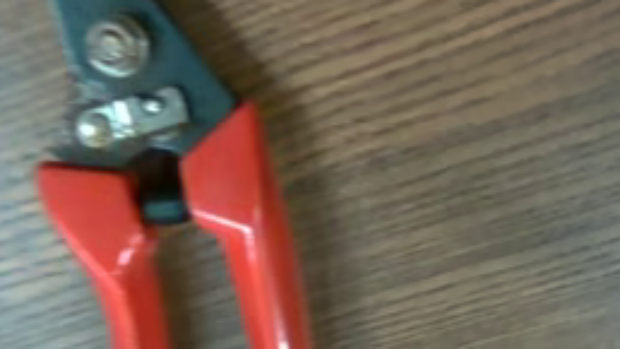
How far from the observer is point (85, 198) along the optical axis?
165mm

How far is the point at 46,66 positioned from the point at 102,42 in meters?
0.02

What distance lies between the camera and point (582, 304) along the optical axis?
0.18 metres

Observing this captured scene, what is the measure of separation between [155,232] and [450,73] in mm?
72

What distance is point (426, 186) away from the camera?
175 millimetres

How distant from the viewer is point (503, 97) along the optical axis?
6.69 inches

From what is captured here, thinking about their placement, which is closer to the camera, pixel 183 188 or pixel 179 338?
pixel 183 188

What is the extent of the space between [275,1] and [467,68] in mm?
43

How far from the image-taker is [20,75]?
17.4cm

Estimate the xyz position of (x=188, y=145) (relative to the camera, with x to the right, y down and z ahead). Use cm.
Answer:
(-2.5, -0.6, 16.3)

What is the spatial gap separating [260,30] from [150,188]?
0.04 metres

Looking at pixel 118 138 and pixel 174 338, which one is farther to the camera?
pixel 174 338

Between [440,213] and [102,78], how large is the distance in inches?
3.10

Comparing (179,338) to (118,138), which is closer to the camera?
(118,138)

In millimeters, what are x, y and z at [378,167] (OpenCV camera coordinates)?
(15, -1, 174)

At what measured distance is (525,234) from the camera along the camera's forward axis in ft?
0.58

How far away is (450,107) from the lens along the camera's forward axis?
171 millimetres

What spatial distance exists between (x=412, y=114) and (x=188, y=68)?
4.9 centimetres

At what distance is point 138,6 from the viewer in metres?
0.16

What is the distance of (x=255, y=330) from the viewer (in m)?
0.17

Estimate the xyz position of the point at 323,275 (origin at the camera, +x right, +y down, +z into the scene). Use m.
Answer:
(0.003, 0.024, 0.180)
